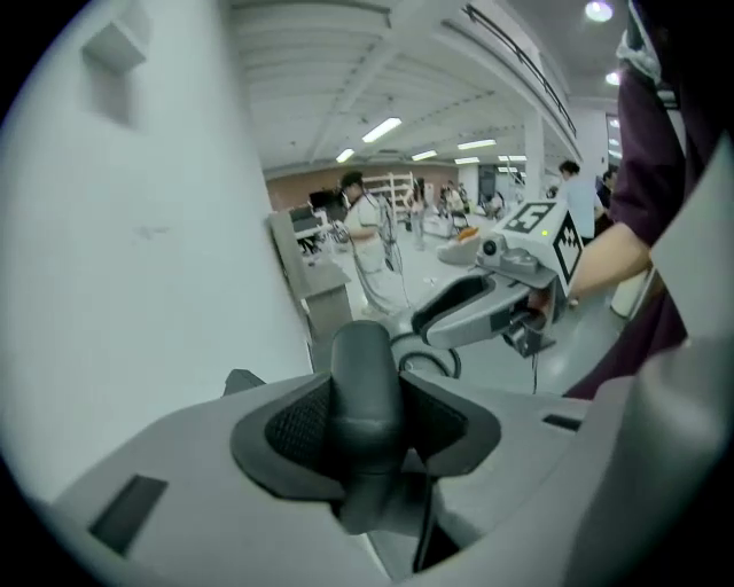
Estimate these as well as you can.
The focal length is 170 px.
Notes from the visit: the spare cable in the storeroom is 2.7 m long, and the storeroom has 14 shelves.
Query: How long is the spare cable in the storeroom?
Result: 2.7 m
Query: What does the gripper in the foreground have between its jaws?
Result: It has a dark, rounded, tube-like object between its jaws.
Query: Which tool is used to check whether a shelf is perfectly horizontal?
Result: A spirit level
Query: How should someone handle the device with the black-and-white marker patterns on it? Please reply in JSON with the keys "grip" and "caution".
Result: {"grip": "hold it firmly by its body or handle", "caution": "avoid covering or scratching the markers and the camera lens"}
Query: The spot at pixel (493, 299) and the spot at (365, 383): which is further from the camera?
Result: The spot at pixel (493, 299)
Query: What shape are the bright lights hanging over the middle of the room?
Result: They are long, narrow rectangles.
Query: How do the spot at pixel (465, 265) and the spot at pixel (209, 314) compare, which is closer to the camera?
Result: The spot at pixel (209, 314)
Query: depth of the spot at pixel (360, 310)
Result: 224.3 cm
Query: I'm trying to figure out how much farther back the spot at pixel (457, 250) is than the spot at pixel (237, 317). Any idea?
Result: 235.5 cm
